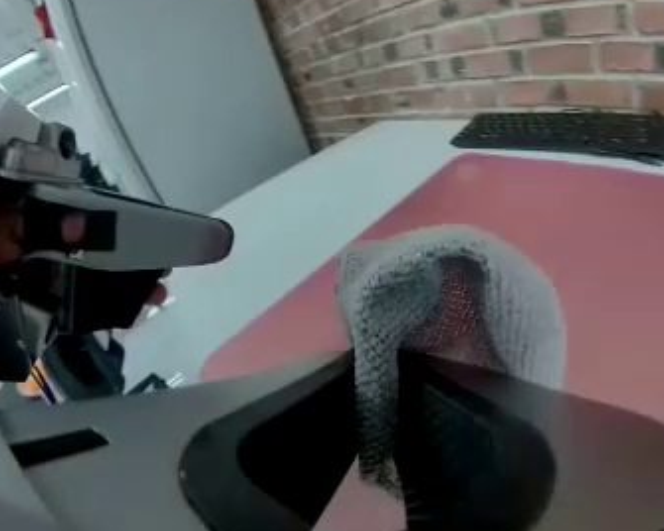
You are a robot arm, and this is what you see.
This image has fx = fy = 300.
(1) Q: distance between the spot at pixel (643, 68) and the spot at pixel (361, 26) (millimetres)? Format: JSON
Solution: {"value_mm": 593}
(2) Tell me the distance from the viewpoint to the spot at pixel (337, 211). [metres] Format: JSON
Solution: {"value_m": 0.400}
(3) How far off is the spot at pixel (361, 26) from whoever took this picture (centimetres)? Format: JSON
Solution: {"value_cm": 55.9}
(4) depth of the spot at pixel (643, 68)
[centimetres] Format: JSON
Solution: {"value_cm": 22.7}
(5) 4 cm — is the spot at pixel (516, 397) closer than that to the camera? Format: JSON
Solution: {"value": false}
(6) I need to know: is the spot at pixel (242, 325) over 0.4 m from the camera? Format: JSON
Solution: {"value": false}
